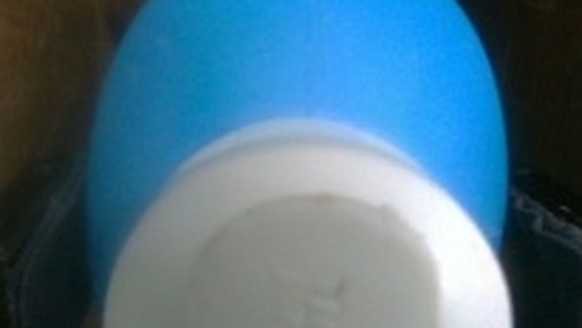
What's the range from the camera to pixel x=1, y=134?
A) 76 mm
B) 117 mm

A

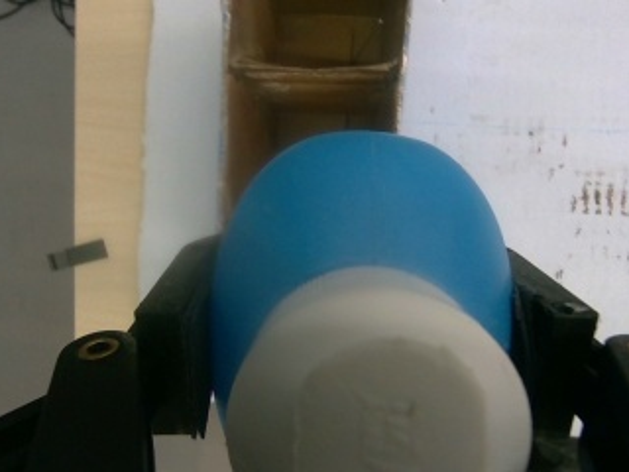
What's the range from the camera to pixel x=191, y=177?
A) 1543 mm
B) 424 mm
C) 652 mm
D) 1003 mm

B

